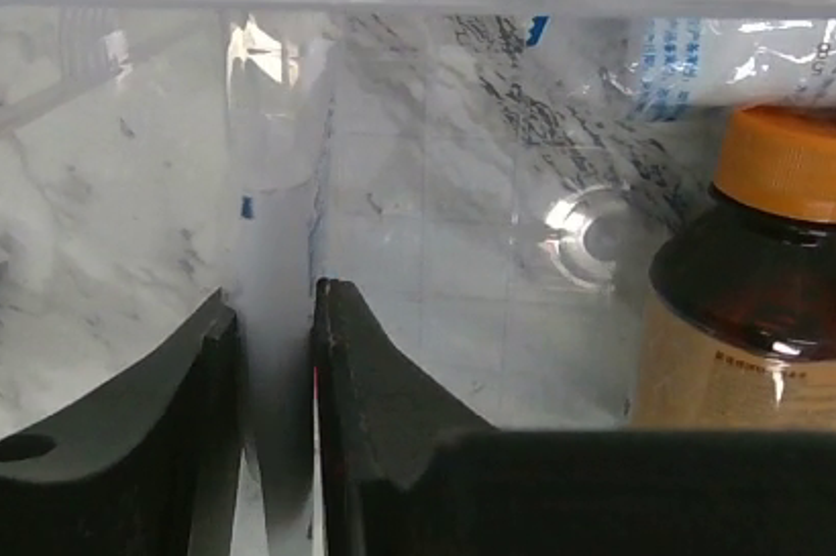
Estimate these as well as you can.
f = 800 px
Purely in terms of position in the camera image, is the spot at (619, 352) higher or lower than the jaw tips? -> Lower
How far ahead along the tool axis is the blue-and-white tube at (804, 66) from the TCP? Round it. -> 1 in
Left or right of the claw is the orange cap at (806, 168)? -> Right
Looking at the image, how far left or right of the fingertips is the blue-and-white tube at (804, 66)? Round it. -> 4 in right
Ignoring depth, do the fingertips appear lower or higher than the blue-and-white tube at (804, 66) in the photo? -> Lower
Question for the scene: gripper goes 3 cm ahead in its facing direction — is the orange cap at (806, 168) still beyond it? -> No
